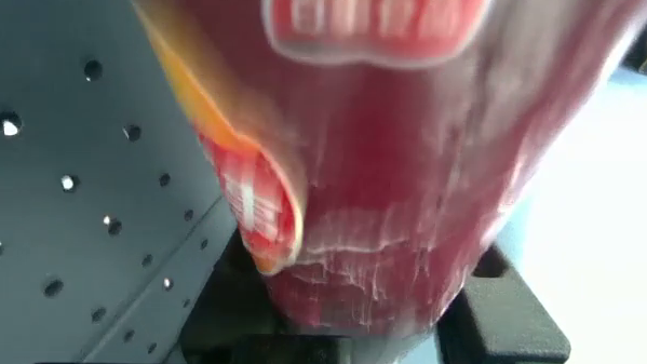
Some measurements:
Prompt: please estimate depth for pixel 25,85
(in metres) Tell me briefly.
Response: The camera sees pixel 25,85 at a depth of 0.087 m.

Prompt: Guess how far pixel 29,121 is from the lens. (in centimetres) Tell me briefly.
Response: From the viewpoint of this photo, pixel 29,121 is 9.0 cm away.

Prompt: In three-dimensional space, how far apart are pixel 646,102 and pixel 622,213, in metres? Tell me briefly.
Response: The straight-line distance between pixel 646,102 and pixel 622,213 is 0.144 m.

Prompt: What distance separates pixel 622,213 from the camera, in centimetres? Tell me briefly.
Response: The range from the camera to pixel 622,213 is 23.0 cm.

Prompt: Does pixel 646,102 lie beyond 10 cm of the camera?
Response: Yes

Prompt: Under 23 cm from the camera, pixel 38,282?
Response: Yes

